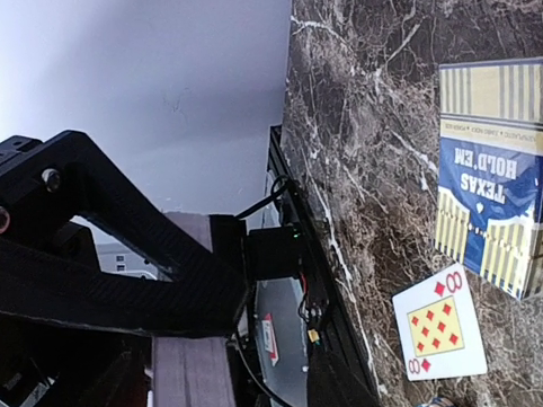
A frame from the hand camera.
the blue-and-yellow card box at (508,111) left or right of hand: right
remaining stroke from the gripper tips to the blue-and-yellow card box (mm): 54
